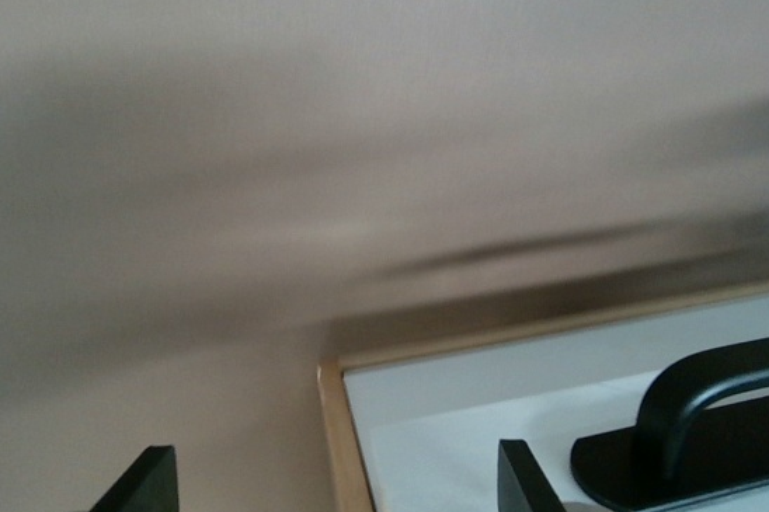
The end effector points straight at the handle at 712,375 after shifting 137 millimeters to the right and 11 millimeters up.
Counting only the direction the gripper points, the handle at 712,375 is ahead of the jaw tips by 40 millimeters.
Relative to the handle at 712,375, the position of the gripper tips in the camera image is lower.
